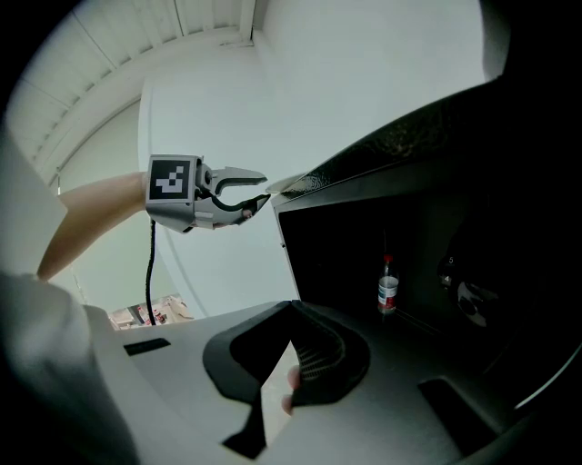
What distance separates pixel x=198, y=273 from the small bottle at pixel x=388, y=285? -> approx. 98.9 centimeters
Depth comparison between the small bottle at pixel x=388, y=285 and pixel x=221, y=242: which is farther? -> pixel x=221, y=242
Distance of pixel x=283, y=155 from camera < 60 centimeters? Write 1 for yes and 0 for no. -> 0
